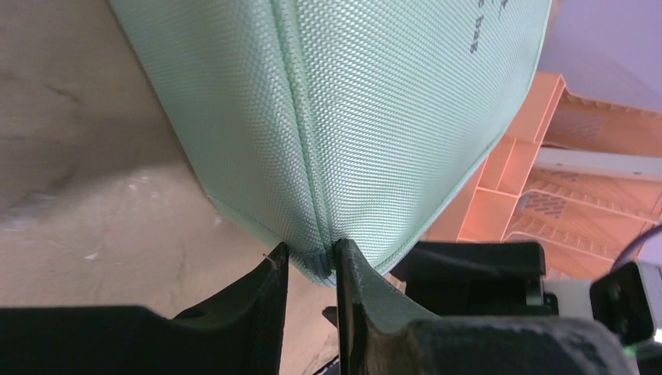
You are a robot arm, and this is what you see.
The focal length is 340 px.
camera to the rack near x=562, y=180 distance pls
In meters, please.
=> 0.64
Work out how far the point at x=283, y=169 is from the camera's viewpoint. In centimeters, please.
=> 11
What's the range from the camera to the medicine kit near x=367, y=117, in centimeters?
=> 12
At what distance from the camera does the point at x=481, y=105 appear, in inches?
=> 8
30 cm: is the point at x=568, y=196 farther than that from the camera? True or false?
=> True
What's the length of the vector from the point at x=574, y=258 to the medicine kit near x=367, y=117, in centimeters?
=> 71
